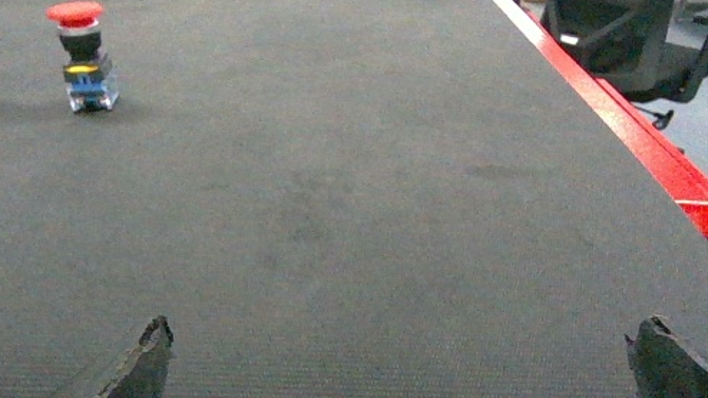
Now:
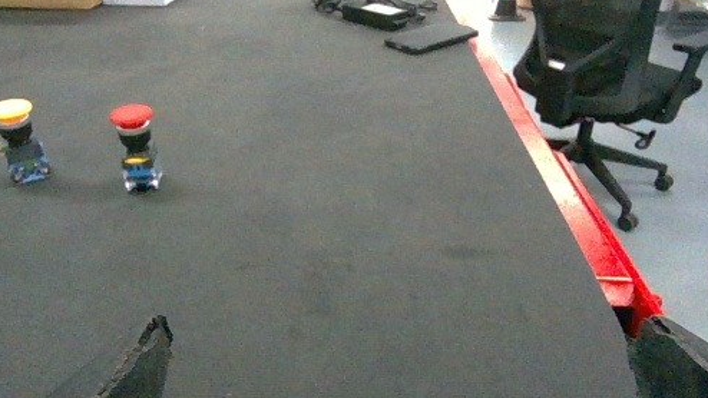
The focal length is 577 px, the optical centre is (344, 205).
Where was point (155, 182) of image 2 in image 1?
[108, 101]
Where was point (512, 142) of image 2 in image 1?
[542, 68]
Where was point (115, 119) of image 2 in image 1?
[54, 15]
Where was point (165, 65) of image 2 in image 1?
[140, 4]
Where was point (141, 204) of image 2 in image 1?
[87, 124]
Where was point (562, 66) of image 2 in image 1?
[575, 41]
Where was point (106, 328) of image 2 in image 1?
[14, 255]
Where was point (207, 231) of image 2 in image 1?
[166, 150]
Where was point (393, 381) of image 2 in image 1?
[410, 319]
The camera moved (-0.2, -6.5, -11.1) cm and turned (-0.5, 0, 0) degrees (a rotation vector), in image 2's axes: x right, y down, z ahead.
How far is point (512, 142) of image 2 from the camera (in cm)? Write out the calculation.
In image 1: (542, 68)
Lens distortion: small
Without the rotation = (542, 68) rotated by (0.5, 0, 0) degrees = (542, 63)
Disparity in y = 63 - 142 = -79 px
Pixels from centre = 63 - 205 = -142 px
Depth = (focal length * move down - pixels from centre * move ahead) / disparity = (577 * (-6.5) - (-142) * (-11.1)) / (-79) = (-3750.5 - 1576.2) / (-79) = -5326.7 / (-79) = 67.4 cm
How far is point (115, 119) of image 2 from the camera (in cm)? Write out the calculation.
In image 1: (54, 15)
Lens distortion: small
Without the rotation = (54, 15) rotated by (0.5, 0, 0) degrees = (53, 9)
Disparity in y = 9 - 119 = -110 px
Pixels from centre = 9 - 205 = -196 px
Depth = (focal length * move down - pixels from centre * move ahead) / disparity = (577 * (-6.5) - (-196) * (-11.1)) / (-110) = (-3750.5 - 2175.6) / (-110) = -5926.1 / (-110) = 53.9 cm
